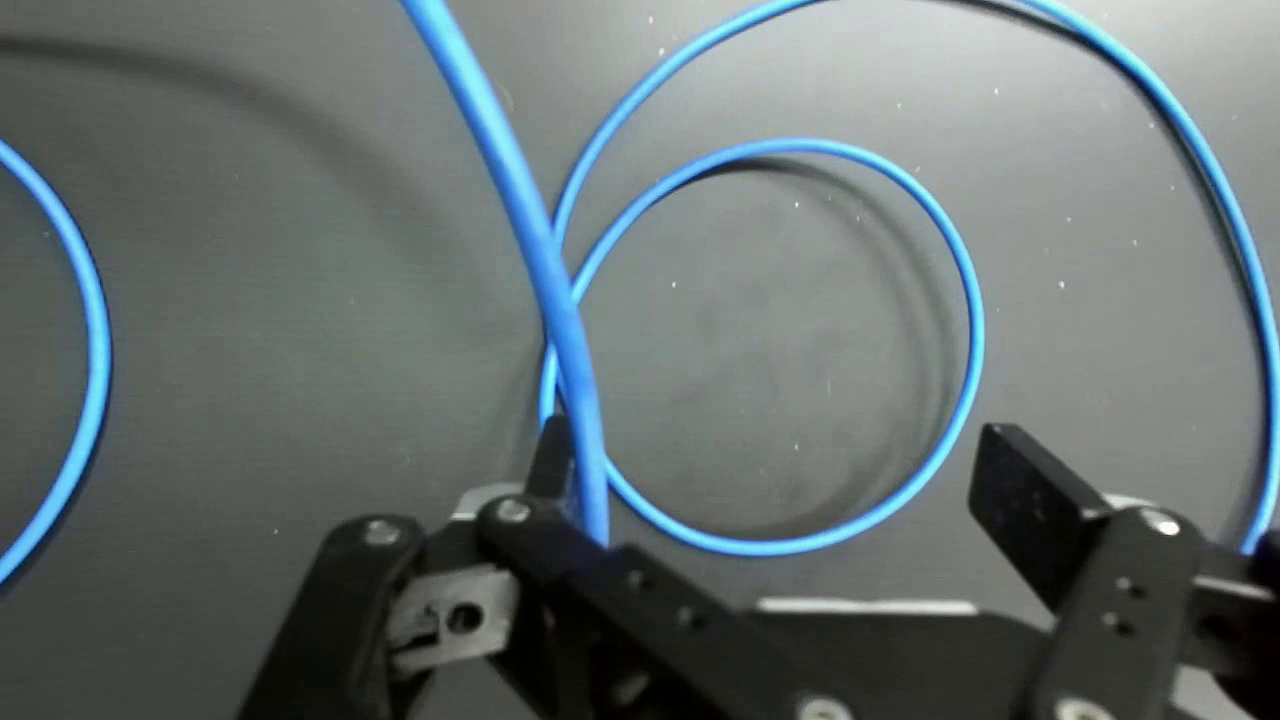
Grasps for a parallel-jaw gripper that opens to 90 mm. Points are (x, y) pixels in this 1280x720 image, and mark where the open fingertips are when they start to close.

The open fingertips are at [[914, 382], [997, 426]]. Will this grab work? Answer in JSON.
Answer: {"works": true}

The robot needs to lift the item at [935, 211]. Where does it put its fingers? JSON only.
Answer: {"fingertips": [[932, 357], [997, 343]]}

